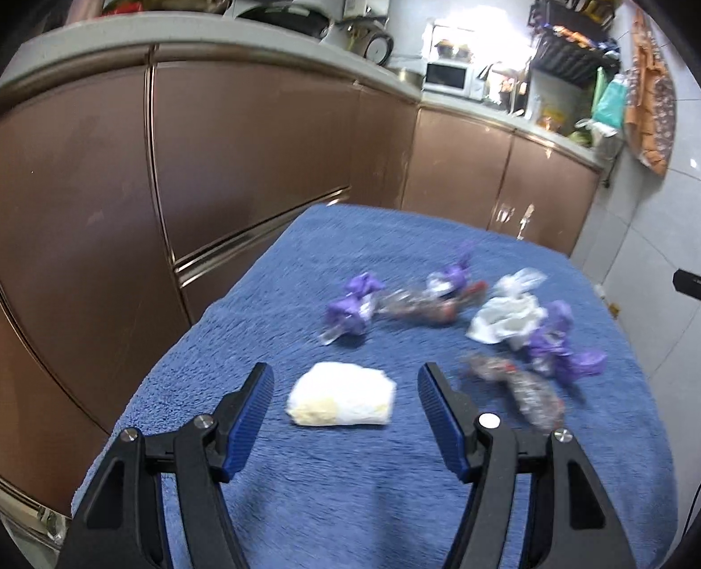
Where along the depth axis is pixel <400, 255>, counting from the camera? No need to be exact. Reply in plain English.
The distance between the camera and pixel <400, 255> comes out to 15 inches.

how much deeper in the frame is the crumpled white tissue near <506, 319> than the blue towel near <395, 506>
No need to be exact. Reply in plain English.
Behind the blue towel near <395, 506>, at a greater camera distance, sits the crumpled white tissue near <506, 319>, by 5 inches.

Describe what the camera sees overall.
A gripper is held over a surface covered with blue cloth in a kitchen. A rolled white wad lies between its fingers, with crumpled clear, purple and white items behind it. Shiny brown cabinets and a cluttered counter are in the background.

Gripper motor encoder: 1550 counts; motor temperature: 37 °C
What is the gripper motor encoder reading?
The gripper motor encoder reads 1550 counts.

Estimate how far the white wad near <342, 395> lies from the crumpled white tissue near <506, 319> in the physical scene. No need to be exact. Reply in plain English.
The straight-line distance between the crumpled white tissue near <506, 319> and the white wad near <342, 395> is 7 inches.

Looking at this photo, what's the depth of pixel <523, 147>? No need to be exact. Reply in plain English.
As far as I can tell, pixel <523, 147> is 36 inches from the camera.

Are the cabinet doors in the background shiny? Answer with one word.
Yes

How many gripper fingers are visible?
There are two gripper fingers.

